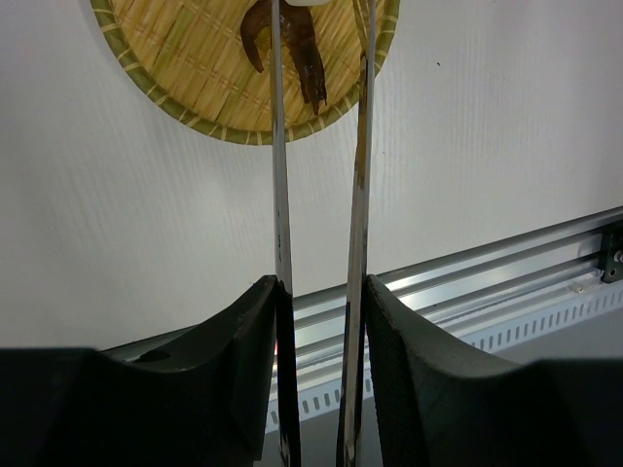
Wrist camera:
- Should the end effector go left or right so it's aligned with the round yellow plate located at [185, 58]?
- left
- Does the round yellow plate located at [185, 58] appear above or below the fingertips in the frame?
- above
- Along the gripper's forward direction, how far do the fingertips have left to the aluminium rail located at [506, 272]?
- 13.5 centimeters
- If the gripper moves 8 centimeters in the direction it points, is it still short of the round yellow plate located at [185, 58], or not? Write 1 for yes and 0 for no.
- 1
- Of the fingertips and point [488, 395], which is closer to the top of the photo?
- the fingertips
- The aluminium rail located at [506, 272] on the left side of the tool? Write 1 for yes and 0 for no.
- 0
